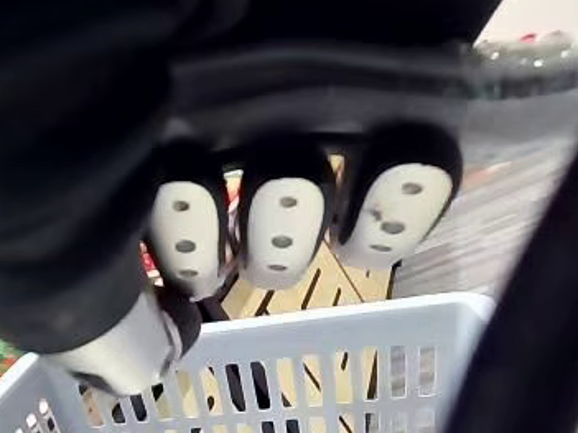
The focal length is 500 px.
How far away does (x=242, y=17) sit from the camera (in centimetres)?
6.9

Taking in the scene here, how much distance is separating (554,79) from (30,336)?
0.09 metres

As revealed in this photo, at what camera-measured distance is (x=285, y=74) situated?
0.07 m

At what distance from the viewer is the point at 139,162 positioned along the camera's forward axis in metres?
0.07

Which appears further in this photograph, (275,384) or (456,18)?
(275,384)

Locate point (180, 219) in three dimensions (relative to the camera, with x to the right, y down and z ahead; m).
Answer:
(-0.019, 0.000, 0.087)

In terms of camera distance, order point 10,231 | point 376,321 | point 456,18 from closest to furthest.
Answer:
point 10,231, point 456,18, point 376,321

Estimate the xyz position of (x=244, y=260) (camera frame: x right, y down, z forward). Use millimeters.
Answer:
(-9, 9, 100)

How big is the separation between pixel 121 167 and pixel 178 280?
0.143 ft

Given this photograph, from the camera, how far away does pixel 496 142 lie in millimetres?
87

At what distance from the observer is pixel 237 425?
275 millimetres

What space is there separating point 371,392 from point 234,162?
0.22 meters

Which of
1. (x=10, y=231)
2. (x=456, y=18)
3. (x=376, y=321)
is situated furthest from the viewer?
(x=376, y=321)

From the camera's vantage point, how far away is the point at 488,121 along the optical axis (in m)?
0.08

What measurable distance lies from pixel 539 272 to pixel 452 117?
32 mm

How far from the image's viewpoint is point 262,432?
284 mm

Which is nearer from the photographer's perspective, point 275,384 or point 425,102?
point 425,102

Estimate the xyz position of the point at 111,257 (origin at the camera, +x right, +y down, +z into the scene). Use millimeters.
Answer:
(-25, 6, 68)

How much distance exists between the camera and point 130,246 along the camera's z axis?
71mm

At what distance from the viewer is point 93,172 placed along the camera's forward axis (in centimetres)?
5.8

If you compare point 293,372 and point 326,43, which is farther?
point 293,372
